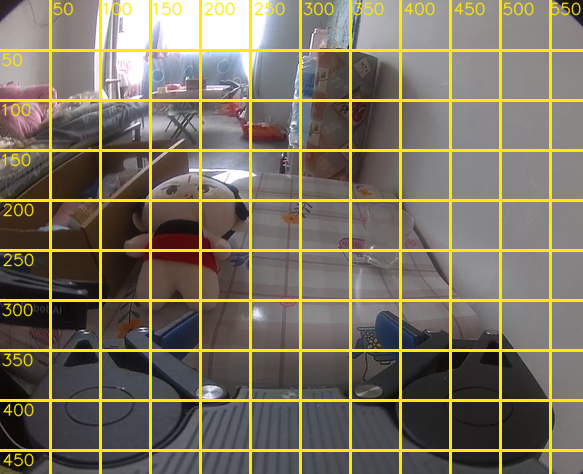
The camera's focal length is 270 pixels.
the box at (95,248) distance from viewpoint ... 25.7 centimetres
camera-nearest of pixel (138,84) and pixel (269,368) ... pixel (269,368)
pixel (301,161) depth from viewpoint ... 109.9 centimetres
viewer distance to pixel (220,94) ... 227.8 centimetres
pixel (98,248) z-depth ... 26.2 centimetres
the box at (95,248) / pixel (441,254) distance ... 52.0 centimetres
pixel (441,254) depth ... 42.8 centimetres
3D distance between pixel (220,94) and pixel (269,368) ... 267.2 centimetres
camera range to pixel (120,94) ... 255.5 centimetres
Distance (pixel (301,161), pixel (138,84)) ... 364.3 centimetres
